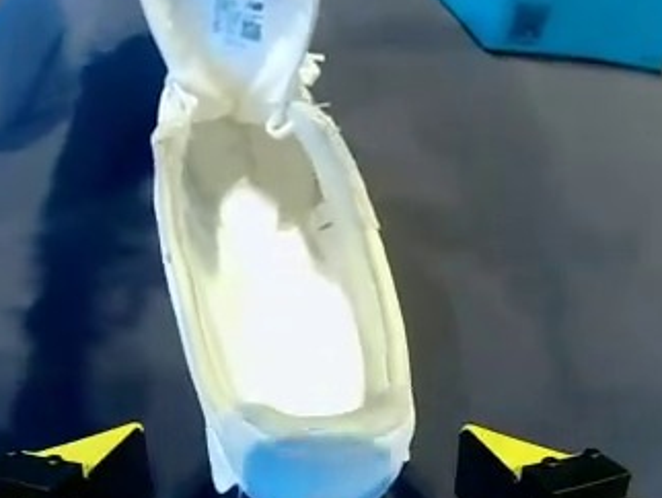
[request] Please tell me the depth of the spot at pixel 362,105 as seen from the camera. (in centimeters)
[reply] 31.8
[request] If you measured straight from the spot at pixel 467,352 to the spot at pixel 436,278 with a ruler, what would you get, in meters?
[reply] 0.046
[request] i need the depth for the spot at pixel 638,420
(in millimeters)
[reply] 199
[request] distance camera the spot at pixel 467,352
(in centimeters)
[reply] 22.0
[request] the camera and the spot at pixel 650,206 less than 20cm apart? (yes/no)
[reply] No.
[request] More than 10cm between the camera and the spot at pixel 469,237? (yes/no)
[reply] Yes.
